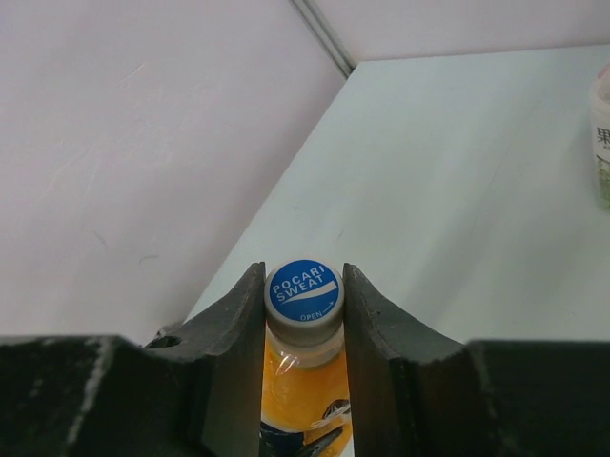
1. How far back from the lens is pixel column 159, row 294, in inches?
around 30.7 inches
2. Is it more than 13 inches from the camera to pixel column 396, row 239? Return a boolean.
true
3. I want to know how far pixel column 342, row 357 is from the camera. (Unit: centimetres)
around 15.1 centimetres
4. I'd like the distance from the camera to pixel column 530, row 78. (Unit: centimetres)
around 53.8 centimetres
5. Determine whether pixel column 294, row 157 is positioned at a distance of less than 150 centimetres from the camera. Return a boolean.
true
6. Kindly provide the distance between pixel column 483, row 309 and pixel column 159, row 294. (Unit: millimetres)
around 626 millimetres
